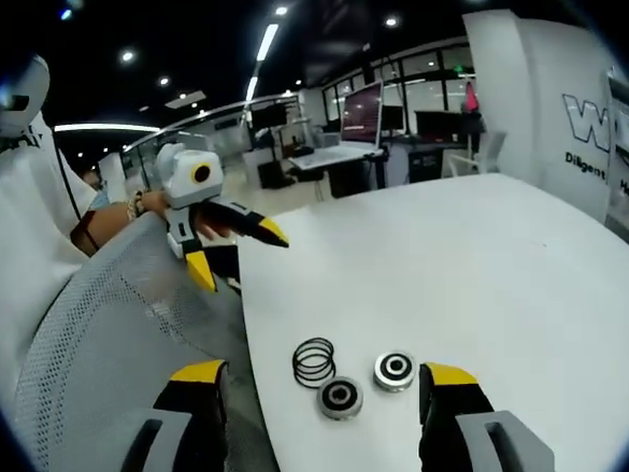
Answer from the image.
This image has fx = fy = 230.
From where the camera is, is the surface at (x=433, y=148) the more distant one compared to the lit monitor at (x=363, y=111)?
(1) No (2) Yes
Answer:
(2) Yes
From where the camera is, is the surface at (x=217, y=333) the more distant one compared to the surface at (x=377, y=251)?
(1) No (2) Yes
Answer:
(1) No
From where the camera is, is the surface at (x=458, y=261) the more distant one compared to the surface at (x=383, y=169)?
(1) No (2) Yes
Answer:
(1) No
From where the camera is, is the surface at (x=226, y=109) the more distant one compared to the surface at (x=194, y=182)?
(1) No (2) Yes
Answer:
(2) Yes
Report the point-to-point distance between the lit monitor at (x=363, y=111) and the surface at (x=433, y=148).
(1) 606 mm (2) 1289 mm
Answer:
(2) 1289 mm
How far is the surface at (x=377, y=251) located from the surface at (x=383, y=169)?
(1) 507 mm (2) 779 mm
Answer:
(1) 507 mm
